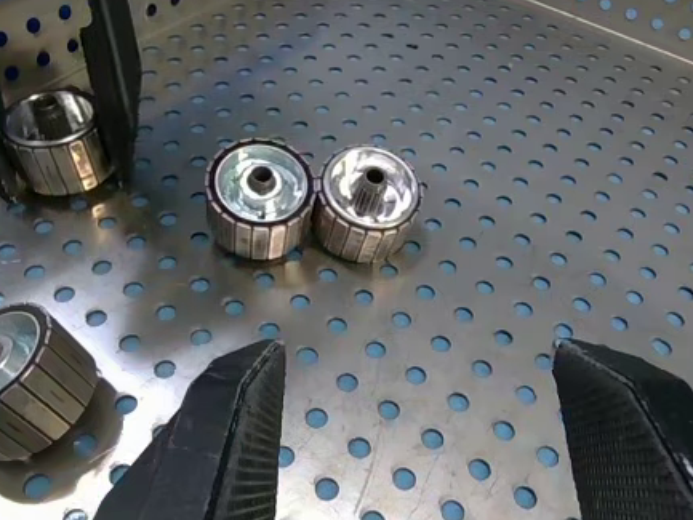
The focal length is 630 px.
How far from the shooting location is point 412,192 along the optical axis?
0.717 feet

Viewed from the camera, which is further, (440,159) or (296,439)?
(440,159)

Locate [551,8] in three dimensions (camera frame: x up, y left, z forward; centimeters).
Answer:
(14.9, -12.2, 37.9)

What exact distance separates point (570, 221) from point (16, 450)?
208 mm

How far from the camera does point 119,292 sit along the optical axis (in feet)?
0.683

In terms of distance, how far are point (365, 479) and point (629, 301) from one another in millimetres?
120

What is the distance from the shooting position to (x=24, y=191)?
23.4 centimetres

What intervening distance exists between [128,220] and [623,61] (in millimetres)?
273

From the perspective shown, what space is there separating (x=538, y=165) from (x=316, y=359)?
0.142m

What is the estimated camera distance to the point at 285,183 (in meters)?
0.216

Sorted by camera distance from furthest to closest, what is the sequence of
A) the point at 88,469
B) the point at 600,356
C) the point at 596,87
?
1. the point at 596,87
2. the point at 88,469
3. the point at 600,356

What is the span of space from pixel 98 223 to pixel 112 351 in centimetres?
5.7

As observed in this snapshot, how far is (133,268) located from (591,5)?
0.301 metres

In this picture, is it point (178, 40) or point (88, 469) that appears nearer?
point (88, 469)

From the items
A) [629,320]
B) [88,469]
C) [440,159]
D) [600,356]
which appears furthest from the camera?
[440,159]

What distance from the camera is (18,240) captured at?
218mm

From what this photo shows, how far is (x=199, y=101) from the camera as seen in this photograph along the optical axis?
11.17 inches

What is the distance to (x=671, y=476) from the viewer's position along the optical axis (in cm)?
6.6

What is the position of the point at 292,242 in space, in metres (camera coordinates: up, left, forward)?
(0.006, 0.019, 0.219)

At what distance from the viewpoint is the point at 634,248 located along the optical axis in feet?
0.802

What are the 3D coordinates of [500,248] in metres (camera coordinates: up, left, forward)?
(0.004, -0.058, 0.237)

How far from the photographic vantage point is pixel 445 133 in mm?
283

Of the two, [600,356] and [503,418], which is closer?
[600,356]
